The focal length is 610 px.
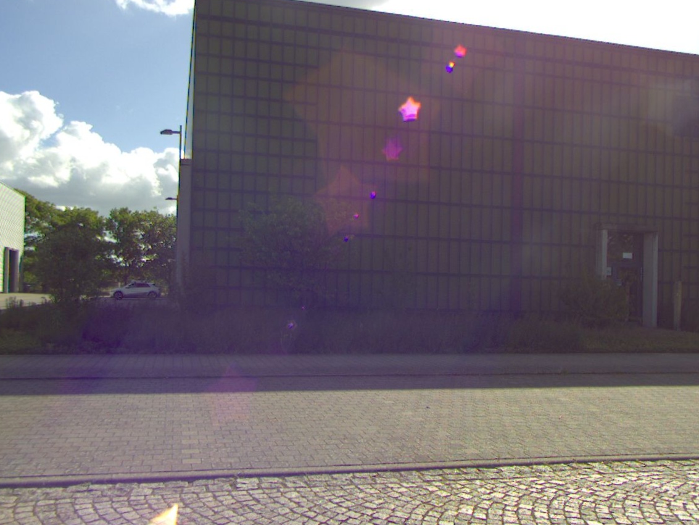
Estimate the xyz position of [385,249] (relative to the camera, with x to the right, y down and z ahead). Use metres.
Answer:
(1.04, -0.35, 17.77)

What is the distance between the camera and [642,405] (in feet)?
24.9

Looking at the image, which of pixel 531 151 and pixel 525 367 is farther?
pixel 531 151

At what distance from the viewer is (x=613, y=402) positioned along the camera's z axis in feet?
25.2

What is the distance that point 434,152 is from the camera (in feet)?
69.9

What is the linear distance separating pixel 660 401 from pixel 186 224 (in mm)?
14484

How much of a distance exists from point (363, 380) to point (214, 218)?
11.9 metres

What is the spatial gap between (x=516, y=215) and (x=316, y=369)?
14875mm

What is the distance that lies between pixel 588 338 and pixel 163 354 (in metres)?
9.75

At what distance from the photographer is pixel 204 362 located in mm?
9274

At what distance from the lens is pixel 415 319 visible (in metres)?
14.3

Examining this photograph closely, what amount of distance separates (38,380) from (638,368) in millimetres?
9381

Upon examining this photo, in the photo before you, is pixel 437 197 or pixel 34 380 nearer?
pixel 34 380

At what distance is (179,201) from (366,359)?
40.0 feet

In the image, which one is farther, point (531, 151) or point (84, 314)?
point (531, 151)

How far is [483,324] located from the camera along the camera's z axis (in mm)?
13871

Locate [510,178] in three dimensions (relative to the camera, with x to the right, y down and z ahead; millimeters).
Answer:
(5722, -2876, 22178)

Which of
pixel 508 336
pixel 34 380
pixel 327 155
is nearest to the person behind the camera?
pixel 34 380

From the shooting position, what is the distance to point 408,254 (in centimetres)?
2094

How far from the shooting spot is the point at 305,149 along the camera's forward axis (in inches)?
785

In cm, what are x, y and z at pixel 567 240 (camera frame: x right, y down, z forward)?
(793, -76, 2273)

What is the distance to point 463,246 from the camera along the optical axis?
848 inches

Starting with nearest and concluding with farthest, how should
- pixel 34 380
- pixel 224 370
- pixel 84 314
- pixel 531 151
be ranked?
pixel 34 380 < pixel 224 370 < pixel 84 314 < pixel 531 151
